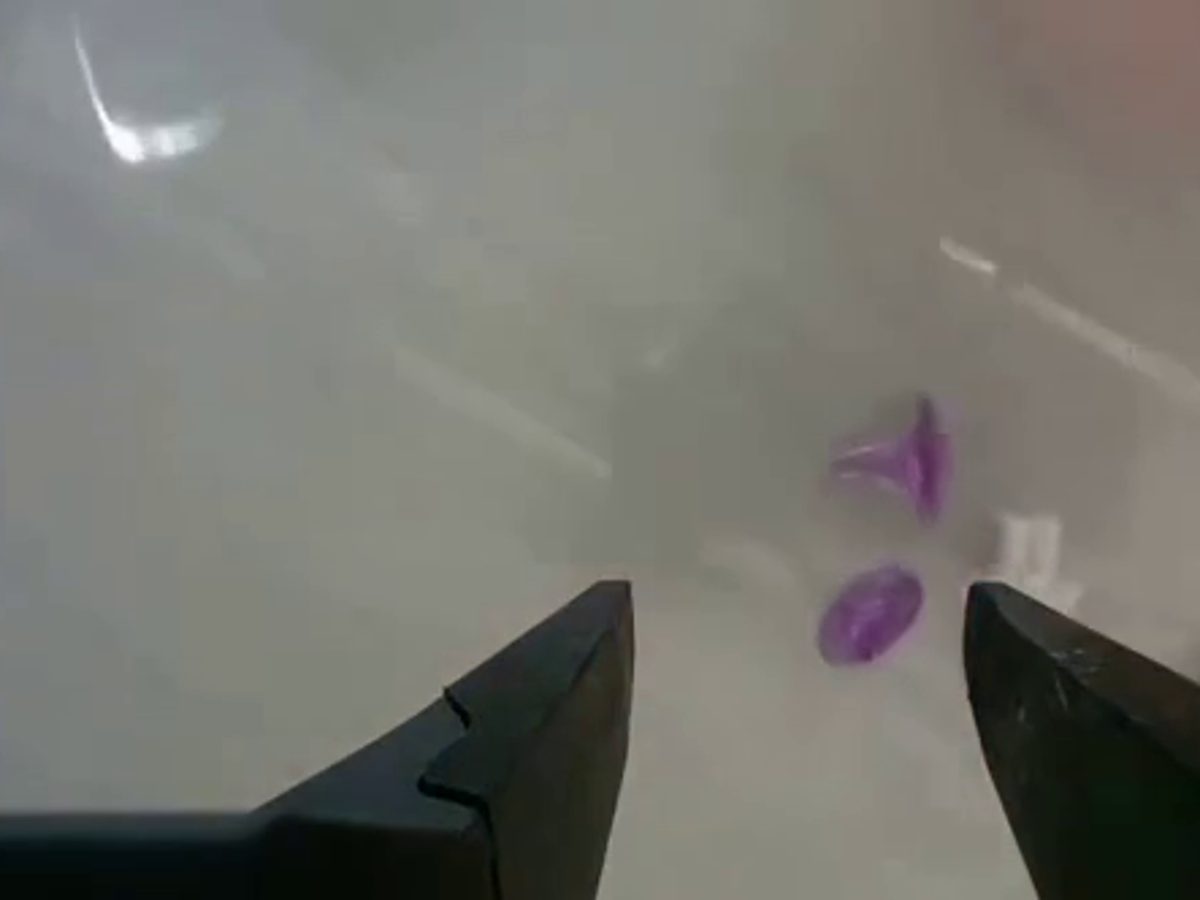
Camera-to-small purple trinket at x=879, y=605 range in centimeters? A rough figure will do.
~18 cm

